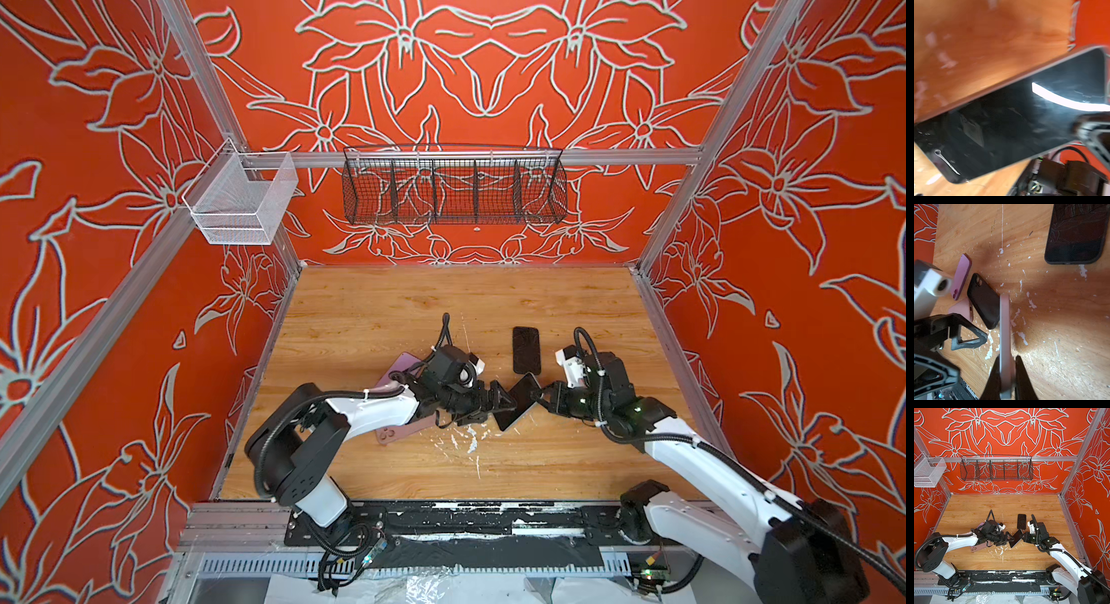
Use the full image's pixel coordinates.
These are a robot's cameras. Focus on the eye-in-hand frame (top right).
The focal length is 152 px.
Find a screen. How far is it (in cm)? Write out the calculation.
Location: (1012, 120)
Opposite edges: (927, 158), (1107, 81)
Size in the image = √((1107 - 927)² + (158 - 81)²) = 196 px
Real size ≈ 14.8 cm
Distance from the camera = focal length · real size / size in the image = 152 · 14.8 / 196 = 11.5 cm
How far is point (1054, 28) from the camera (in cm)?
33.9
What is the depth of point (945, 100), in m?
0.14
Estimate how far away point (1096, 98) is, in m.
0.11
